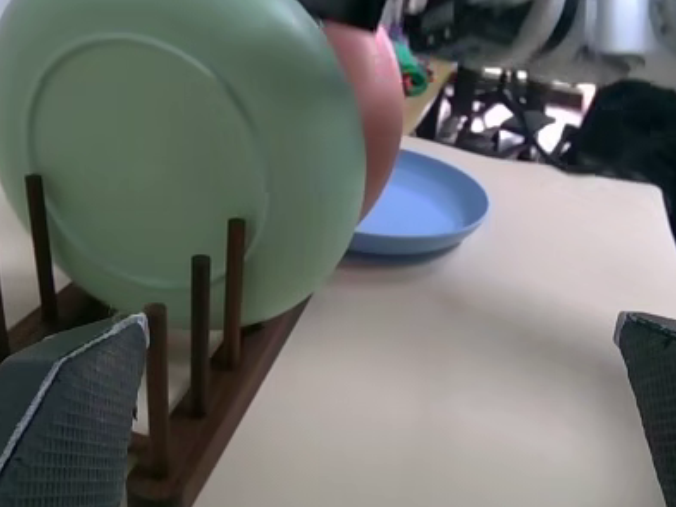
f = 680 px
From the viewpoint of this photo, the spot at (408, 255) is 48.5 cm away.
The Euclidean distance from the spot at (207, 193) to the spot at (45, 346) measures 21.3 cm.
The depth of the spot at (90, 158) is 29.6 cm.
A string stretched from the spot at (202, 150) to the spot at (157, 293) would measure 7.8 cm.
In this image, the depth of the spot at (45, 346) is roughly 8.0 cm.
